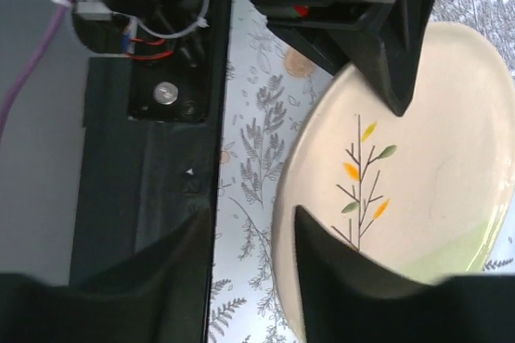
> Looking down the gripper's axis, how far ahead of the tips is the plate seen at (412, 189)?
Something like 4.8 cm.
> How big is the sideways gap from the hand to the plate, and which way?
9.5 cm right to line up with the plate.
